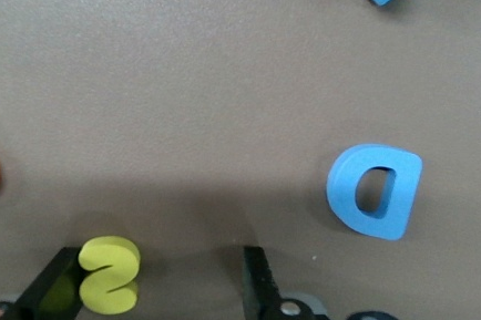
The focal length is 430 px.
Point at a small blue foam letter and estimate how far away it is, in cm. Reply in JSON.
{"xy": [388, 222], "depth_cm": 14.5}
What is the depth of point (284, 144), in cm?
15.1
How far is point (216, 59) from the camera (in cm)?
14.8
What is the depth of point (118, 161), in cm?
15.0
